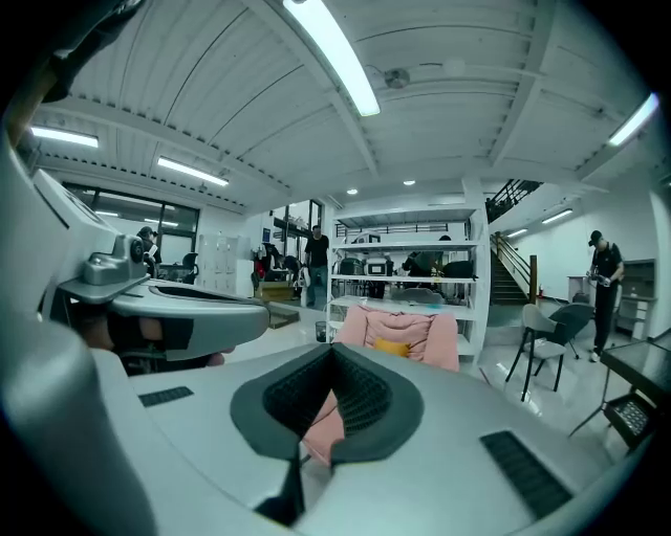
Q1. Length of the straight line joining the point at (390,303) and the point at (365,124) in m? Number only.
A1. 2.41

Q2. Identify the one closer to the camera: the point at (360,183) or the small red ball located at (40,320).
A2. Small red ball not found.

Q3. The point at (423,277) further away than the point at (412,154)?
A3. Nope.

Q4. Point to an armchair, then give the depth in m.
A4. (429,337), 0.74 m

